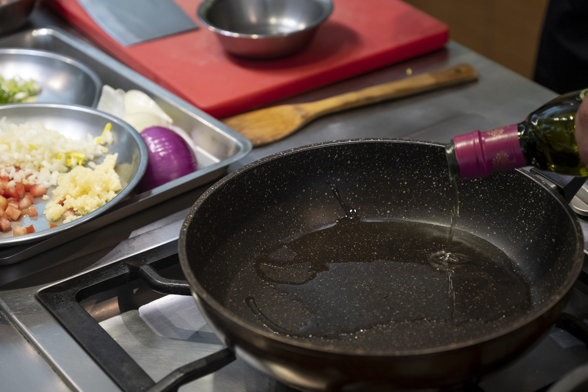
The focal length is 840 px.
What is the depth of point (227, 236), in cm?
68.2
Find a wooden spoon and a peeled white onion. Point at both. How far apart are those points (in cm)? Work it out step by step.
Wooden spoon: pixel (310, 111), depth ≈ 91.9 cm
Peeled white onion: pixel (143, 105), depth ≈ 92.2 cm
Offset across the image ≈ 18.4 cm
Depth offset = 92.2 - 91.9 = 0.3 cm
Distance = √(offset across the image² + depth offset²) = √(18.4² + 0.3²) = 18.4 cm
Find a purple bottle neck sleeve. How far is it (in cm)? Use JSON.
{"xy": [488, 152], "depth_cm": 60.8}
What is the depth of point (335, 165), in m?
0.726
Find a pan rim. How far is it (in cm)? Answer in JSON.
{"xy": [371, 353], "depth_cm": 52.8}
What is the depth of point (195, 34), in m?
1.086
